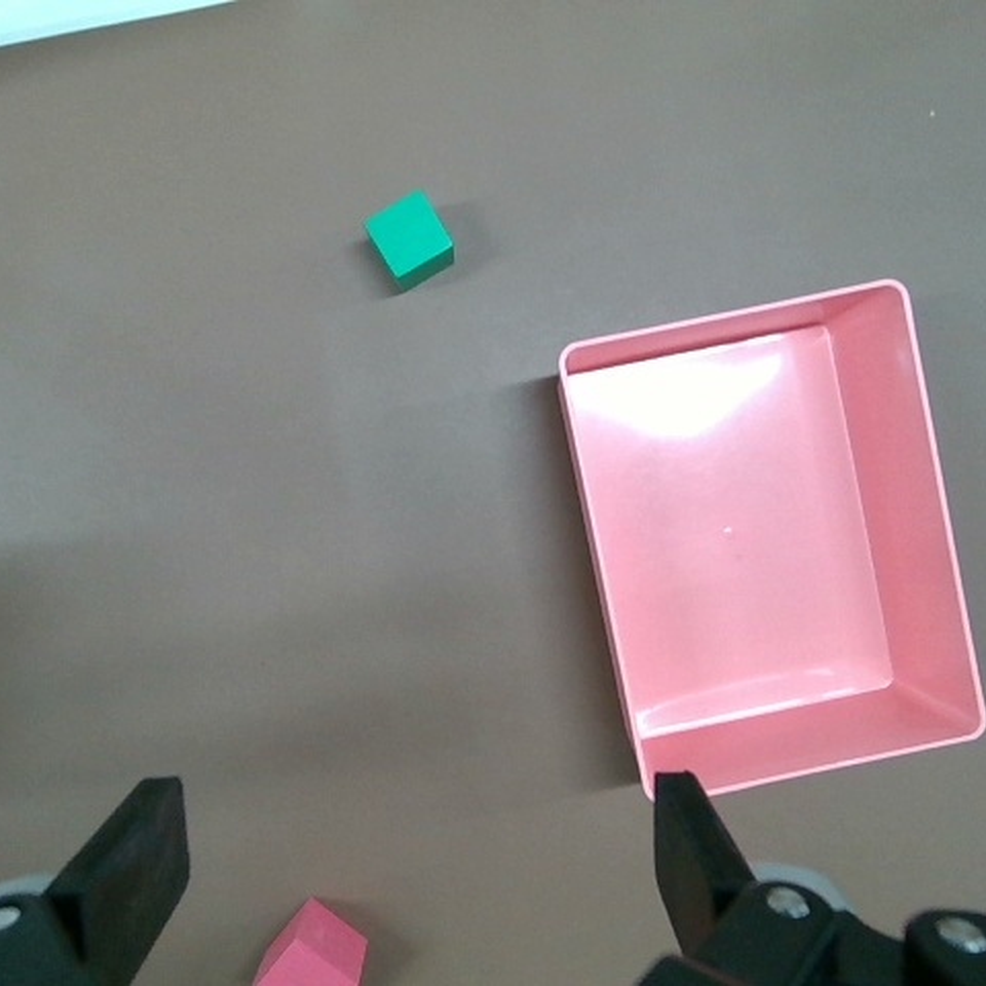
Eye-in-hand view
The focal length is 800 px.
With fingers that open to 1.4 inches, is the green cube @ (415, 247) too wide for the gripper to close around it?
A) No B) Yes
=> B
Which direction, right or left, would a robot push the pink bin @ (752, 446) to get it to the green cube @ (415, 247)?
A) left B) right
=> A
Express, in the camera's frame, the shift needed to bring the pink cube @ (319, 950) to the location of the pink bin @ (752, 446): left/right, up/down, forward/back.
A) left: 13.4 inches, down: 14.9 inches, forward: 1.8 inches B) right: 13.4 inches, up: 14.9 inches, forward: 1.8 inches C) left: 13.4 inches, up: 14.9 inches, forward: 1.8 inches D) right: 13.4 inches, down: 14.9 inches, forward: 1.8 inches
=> B
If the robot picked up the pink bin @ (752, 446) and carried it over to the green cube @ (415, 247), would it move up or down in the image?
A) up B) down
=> A
